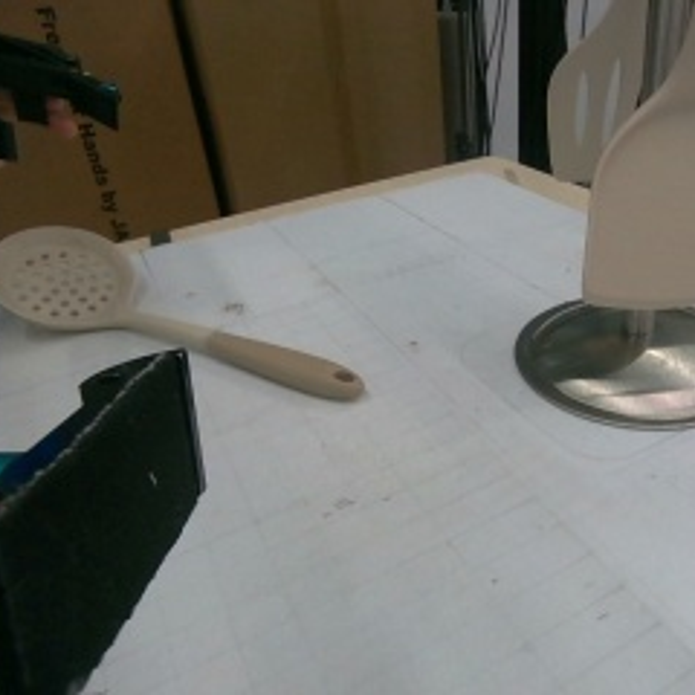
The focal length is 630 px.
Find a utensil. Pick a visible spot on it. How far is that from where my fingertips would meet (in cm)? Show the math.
Where the fingertips would meet: at (481, 383), depth ≈ 11.2 cm
Utensil: at (684, 241), depth ≈ 29.6 cm
Ahead = object depth - fingertip depth = 29.6 - 11.2 = 18.4 cm
Right of the fingertips ≈ 11.0 cm
Down from the fingertips ≈ -5.6 cm
Distance = √(ahead² + right² + down²) = √(18.4² + 11.0² + (-5.6)²) = 22.2 cm
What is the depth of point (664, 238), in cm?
29.6
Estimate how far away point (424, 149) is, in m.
2.123
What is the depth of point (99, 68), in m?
1.655
